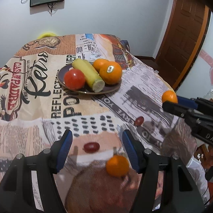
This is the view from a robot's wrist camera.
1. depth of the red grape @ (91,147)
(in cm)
That's 16.1 cm.
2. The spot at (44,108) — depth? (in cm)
I'd say 20.3 cm.
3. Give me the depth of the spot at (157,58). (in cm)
It's about 183.1 cm away.
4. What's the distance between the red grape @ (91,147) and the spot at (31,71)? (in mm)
Somewhere around 306 mm.
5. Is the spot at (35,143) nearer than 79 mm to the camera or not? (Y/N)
N
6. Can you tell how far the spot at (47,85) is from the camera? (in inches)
Its depth is about 9.7 in.
